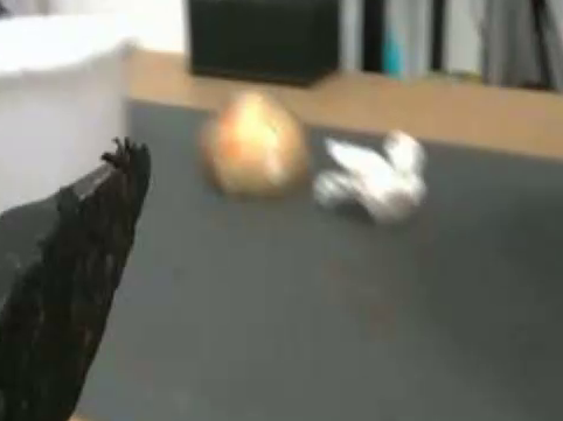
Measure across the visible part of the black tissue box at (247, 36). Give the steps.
Real size ~ 23.4 cm
Opposite edges: (188, 36), (339, 36)
Size in pixels = 339 - 188 = 151 px
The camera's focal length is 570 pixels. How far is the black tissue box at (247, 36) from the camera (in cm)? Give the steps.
Depth = focal length * real size / size in pixels = 570 * 23.4 / 151 = 88.3 cm
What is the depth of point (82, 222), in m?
0.10
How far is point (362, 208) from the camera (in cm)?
44.7
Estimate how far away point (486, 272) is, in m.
0.38
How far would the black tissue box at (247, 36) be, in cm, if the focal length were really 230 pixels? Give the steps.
Depth = focal length * real size / size in pixels = 230 * 23.4 / 151 = 35.6 cm
